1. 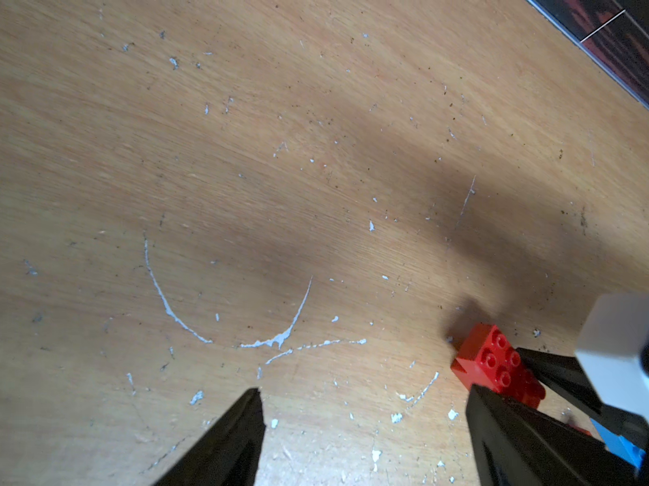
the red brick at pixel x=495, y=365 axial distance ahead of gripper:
3 in.
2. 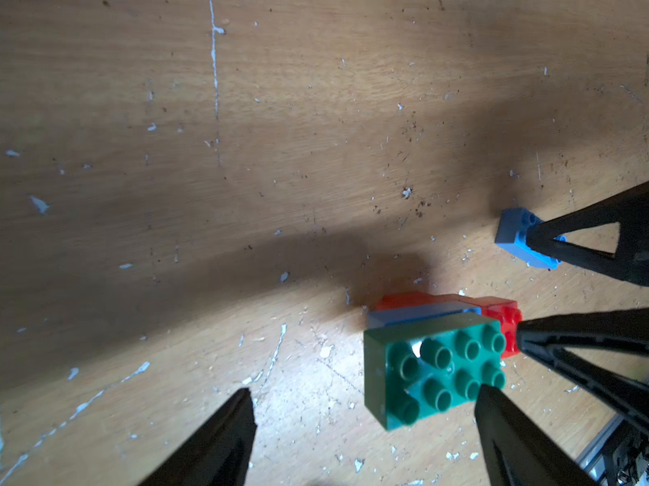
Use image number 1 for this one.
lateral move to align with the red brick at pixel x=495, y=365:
4 in right.
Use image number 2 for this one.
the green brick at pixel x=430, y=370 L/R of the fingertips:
Right.
